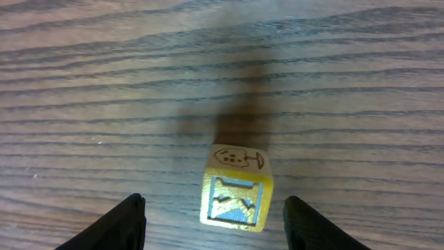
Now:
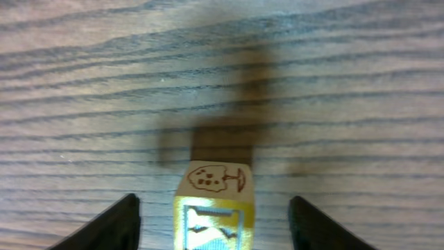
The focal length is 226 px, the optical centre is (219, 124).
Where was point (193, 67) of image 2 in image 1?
[214, 62]
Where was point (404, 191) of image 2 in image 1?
[396, 177]
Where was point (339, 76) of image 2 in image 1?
[340, 72]
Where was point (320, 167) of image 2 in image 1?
[322, 153]
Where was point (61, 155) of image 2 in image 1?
[92, 138]
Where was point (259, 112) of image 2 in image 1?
[270, 102]
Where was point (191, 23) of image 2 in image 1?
[214, 24]
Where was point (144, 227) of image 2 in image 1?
[161, 205]
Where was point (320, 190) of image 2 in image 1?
[322, 174]
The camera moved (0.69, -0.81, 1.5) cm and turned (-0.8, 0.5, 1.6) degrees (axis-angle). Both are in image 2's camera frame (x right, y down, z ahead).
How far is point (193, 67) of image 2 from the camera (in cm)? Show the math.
Same point in image 1: (214, 62)
Lens distortion: small
Corrected for the turn = (214, 62) rotated by (0.8, -0.5, -1.6) degrees = (210, 59)
Shift in x = 210 - 193 = 17 px
Pixels from centre = 210 - 219 = -9 px
Depth = (focal length * move right - pixels from centre * move ahead) / shift = (226 * 0.69 - (-9) * 1.5) / 17 = (155.94 - (-13.5)) / 17 = 169.44 / 17 = 10.0 cm
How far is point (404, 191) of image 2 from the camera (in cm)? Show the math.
Same point in image 1: (396, 177)
Lens distortion: small
Corrected for the turn = (396, 177) rotated by (0.8, -0.5, -1.6) degrees = (394, 168)
Shift in y = 168 - 191 = -23 px
Pixels from centre = 168 - 124 = 44 px
Depth = (focal length * move down - pixels from centre * move ahead) / shift = (226 * (-0.81) - 44 * 1.5) / (-23) = (-183.06 - 66) / (-23) = -249.06 / (-23) = 10.8 cm
